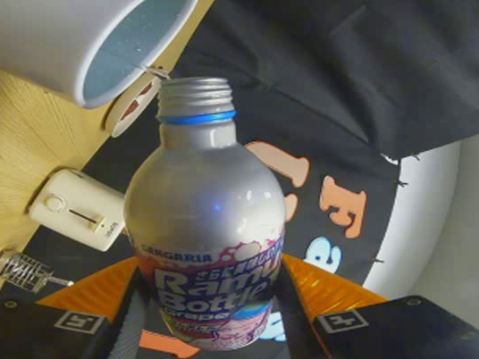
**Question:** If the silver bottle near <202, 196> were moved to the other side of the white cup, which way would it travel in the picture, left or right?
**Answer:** Left

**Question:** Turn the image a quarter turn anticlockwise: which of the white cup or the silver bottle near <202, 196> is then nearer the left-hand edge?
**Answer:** The white cup

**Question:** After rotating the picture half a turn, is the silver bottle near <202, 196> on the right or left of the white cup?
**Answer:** Left

